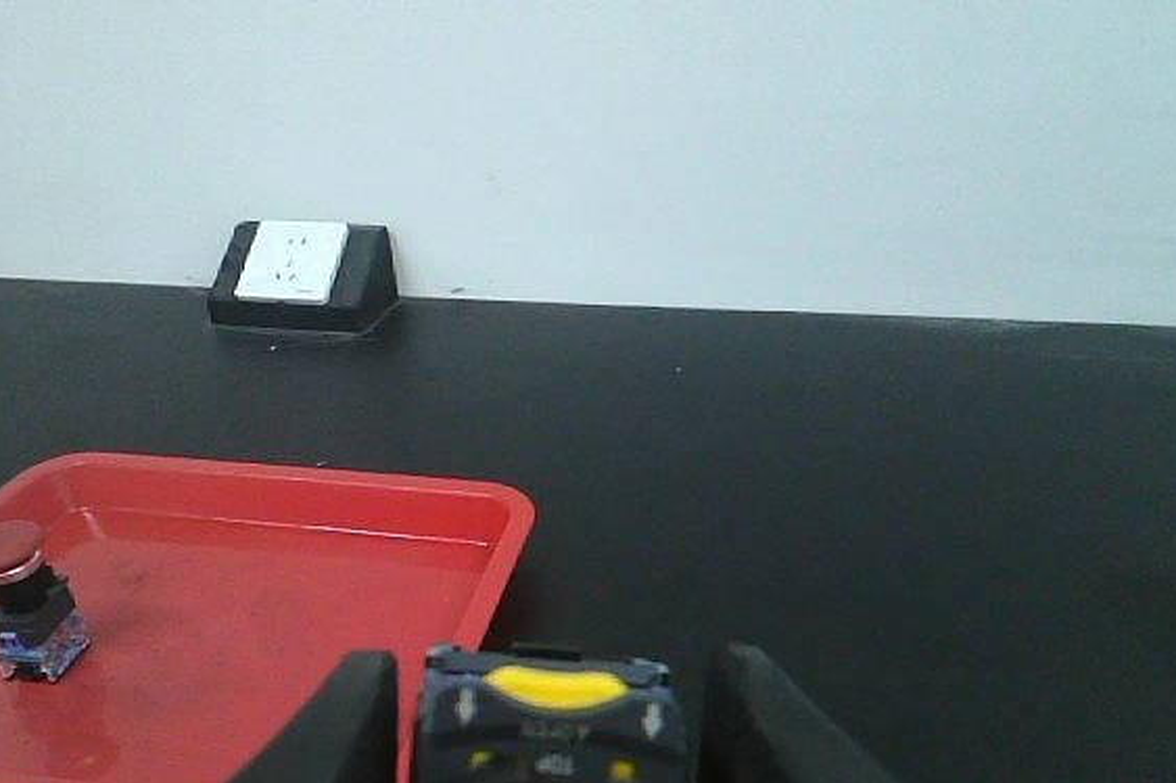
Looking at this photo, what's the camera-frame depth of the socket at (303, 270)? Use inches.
36.0
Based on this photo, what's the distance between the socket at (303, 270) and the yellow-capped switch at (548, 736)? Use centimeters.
87.0
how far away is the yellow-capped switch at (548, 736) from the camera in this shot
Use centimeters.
9.5
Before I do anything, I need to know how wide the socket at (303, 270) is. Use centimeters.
9.0
